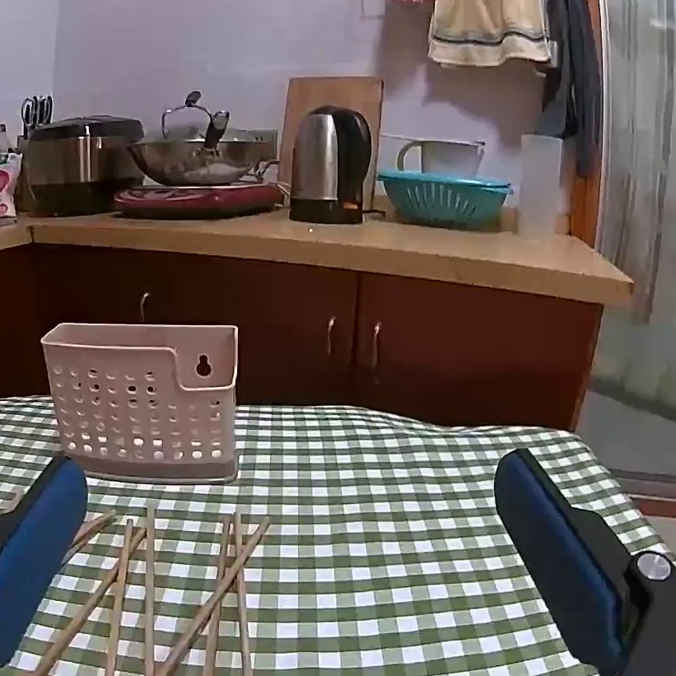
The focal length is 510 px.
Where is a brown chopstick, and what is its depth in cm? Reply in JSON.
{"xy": [213, 628], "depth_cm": 30.2}
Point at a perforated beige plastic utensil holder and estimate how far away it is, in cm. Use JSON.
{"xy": [145, 398], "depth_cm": 45.1}
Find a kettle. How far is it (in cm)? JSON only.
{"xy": [333, 145], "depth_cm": 93.4}
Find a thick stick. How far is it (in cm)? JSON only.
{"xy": [227, 580], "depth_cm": 34.9}
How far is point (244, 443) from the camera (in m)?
0.564
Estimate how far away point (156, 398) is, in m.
0.452
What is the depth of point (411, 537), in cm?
40.9
